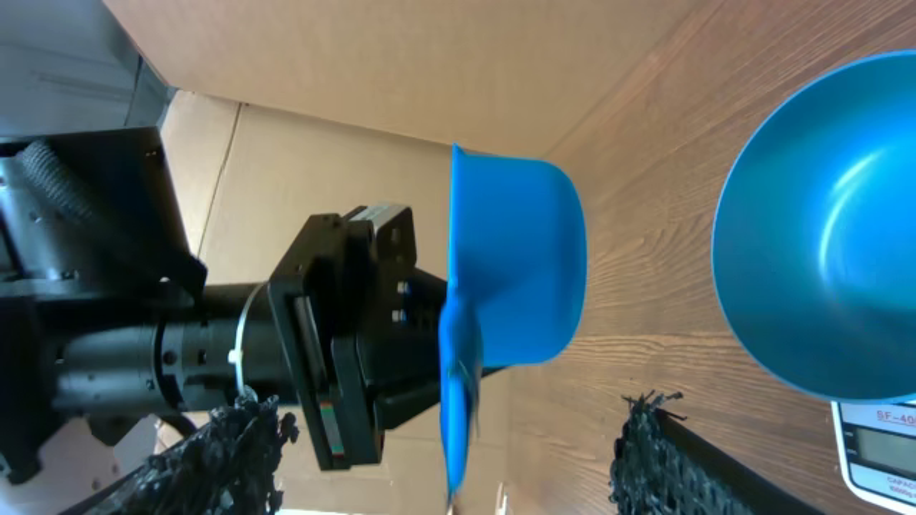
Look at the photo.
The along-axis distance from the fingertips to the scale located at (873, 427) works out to 138 mm.
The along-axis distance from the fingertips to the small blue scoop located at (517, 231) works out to 67 mm.
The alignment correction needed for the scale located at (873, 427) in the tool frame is 250 mm to the right and 137 mm down.
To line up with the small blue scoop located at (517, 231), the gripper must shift right.
